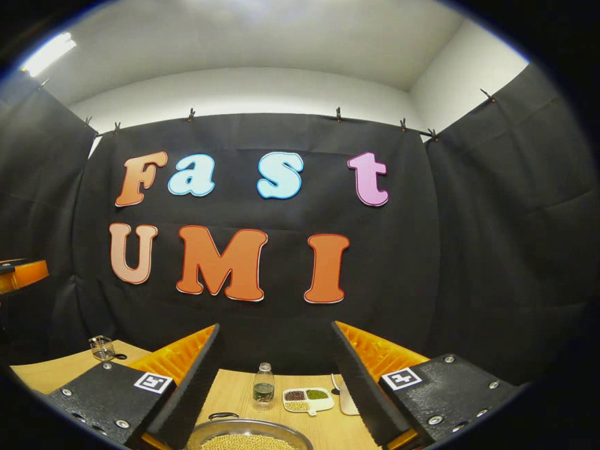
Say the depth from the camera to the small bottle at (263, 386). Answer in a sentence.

That's 42 cm.

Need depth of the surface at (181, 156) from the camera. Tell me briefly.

Depth: 84 cm.

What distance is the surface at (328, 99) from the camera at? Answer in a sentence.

It's about 163 cm away.

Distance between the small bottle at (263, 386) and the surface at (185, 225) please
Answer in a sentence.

It comes to 72 cm.

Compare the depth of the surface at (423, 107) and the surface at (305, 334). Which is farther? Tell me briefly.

the surface at (423, 107)

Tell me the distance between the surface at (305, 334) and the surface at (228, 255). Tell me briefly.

Approximately 47 cm.

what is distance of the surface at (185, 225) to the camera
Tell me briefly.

Estimated at 79 cm.

